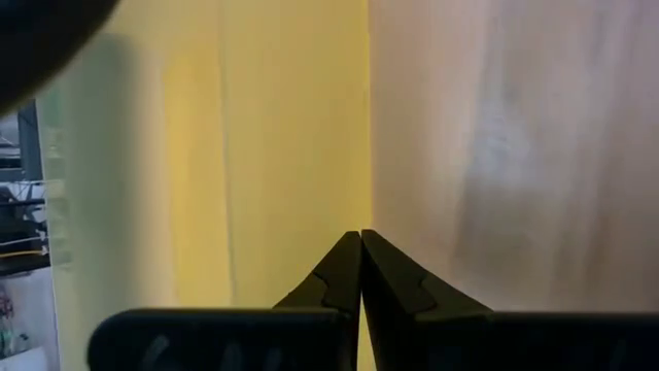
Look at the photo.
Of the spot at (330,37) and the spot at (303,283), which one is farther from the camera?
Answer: The spot at (330,37)
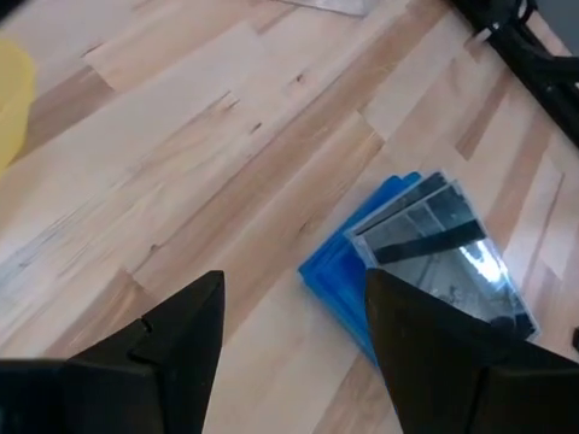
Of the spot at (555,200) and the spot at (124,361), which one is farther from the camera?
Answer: The spot at (555,200)
